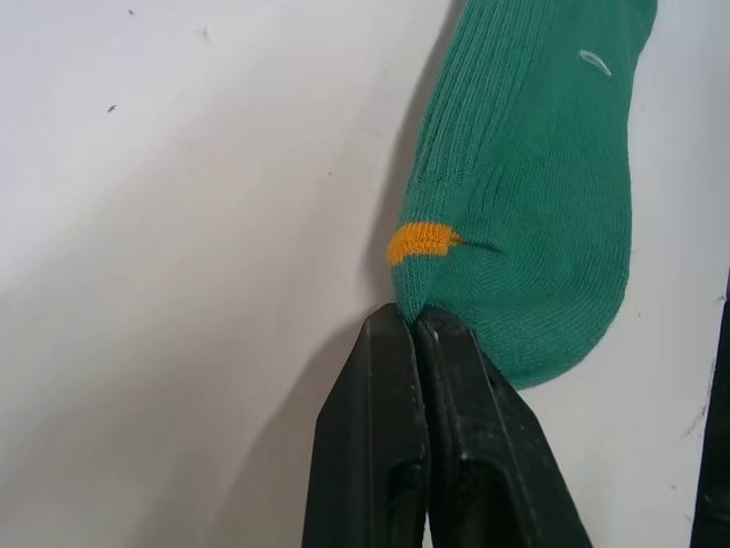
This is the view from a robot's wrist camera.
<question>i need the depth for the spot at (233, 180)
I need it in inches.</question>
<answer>about 4.1 inches</answer>
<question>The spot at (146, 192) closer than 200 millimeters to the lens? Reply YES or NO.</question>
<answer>YES</answer>
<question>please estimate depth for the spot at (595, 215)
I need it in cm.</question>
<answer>about 12.7 centimeters</answer>
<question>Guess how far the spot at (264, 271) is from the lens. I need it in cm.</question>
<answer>about 9.8 centimeters</answer>
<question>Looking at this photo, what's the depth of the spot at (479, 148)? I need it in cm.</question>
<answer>about 11.2 centimeters</answer>
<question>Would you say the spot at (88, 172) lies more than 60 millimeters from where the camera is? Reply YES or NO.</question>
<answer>YES</answer>
